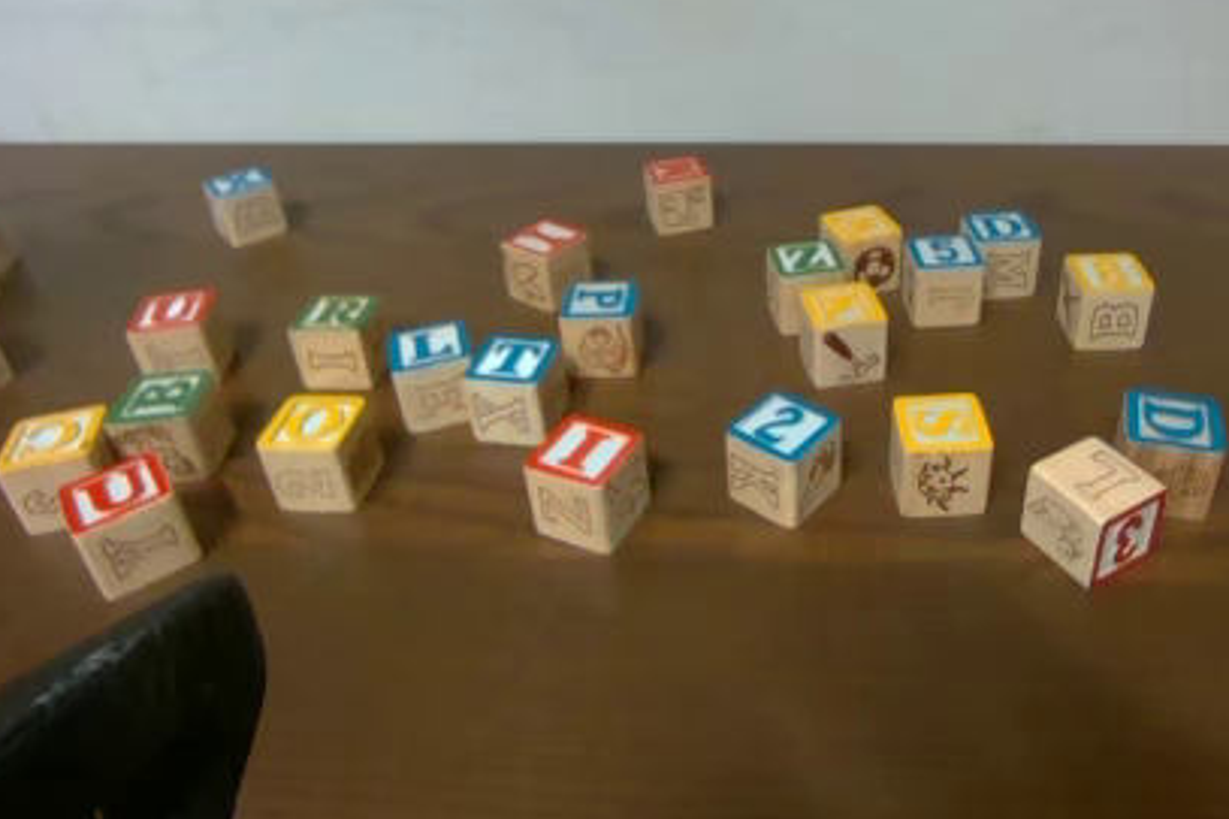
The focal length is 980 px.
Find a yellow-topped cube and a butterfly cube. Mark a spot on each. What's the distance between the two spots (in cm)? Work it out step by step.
Yellow-topped cube: at (1106, 294), depth ≈ 40.3 cm
Butterfly cube: at (786, 433), depth ≈ 32.9 cm
Difference across the image ≈ 14.3 cm
Depth difference = 40.3 - 32.9 = 7.4 cm
Straight-line distance = √(difference across the image² + depth difference²) = √(14.3² + 7.4²) = 16.1 cm
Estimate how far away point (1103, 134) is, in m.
0.60
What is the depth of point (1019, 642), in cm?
29.0
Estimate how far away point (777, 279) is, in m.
0.42
